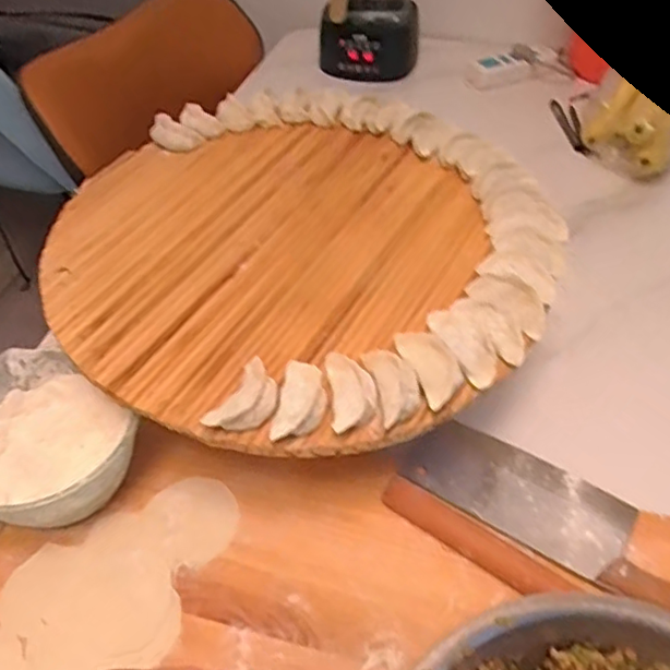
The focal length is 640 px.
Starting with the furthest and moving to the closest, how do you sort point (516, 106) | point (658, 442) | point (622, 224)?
point (516, 106), point (622, 224), point (658, 442)

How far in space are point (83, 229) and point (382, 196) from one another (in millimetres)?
292

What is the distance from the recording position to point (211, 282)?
0.565 metres

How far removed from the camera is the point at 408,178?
0.667 metres

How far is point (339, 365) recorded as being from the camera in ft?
1.566

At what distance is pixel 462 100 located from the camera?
1042mm

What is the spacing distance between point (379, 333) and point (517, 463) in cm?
18.7

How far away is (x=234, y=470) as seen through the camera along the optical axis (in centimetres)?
57.8

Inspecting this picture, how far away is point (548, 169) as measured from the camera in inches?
36.58

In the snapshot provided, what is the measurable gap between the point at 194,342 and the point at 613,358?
43.8 cm

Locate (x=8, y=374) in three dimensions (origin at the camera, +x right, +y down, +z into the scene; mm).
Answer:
(-285, 35, 561)

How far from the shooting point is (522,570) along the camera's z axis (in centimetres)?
49.9

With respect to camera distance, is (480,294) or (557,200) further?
(557,200)

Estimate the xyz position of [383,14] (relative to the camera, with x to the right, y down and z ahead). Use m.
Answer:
(0.078, -0.515, 1.034)

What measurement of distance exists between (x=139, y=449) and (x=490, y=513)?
31.6 cm

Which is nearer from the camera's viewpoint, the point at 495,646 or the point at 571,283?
the point at 495,646

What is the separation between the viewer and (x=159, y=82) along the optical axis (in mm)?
1098

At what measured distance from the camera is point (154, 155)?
692mm

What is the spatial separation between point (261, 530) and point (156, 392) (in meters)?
0.152

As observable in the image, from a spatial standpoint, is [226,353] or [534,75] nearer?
[226,353]

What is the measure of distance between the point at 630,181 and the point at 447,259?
46.2 centimetres

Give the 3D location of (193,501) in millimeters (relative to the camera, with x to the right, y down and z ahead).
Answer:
(-122, 144, 555)

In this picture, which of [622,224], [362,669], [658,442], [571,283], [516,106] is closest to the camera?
[362,669]
